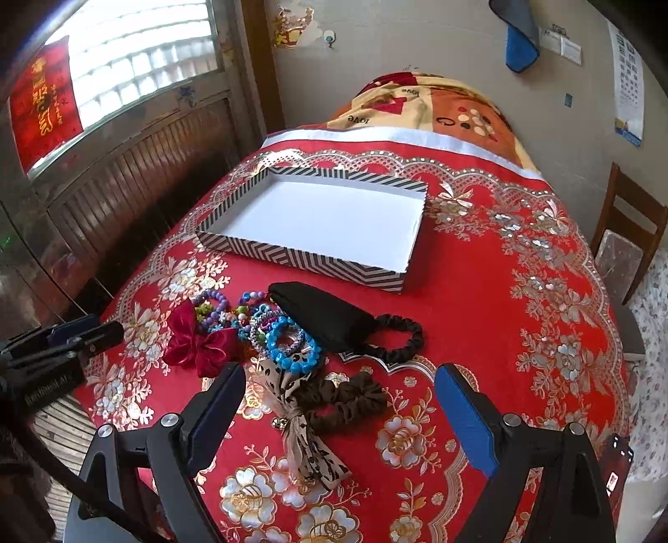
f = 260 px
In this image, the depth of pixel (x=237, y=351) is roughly twenty-six centimetres.
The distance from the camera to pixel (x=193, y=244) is forty centimetres.
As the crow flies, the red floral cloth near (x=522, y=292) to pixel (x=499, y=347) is ten centimetres.
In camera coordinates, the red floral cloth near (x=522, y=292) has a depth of twenty-eight centimetres.
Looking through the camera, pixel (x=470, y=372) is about twenty-three centimetres away.
